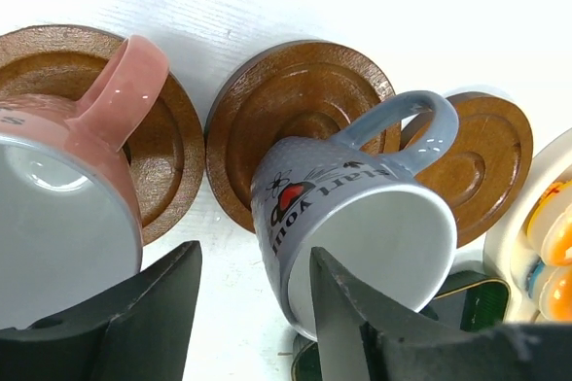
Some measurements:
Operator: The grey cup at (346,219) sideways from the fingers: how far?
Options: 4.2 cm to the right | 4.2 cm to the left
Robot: 4.2 cm to the right
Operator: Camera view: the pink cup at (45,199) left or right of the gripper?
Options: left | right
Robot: left
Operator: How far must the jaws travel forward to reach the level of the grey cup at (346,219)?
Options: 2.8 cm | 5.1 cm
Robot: 2.8 cm
